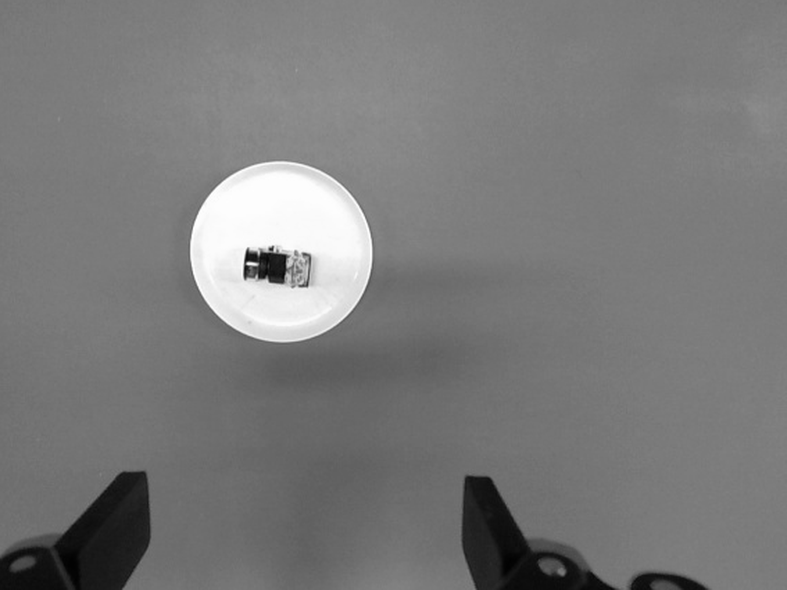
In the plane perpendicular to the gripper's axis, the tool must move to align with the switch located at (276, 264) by 5.5 cm left and 4.5 cm up.
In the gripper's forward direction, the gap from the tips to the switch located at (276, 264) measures 38.0 cm.
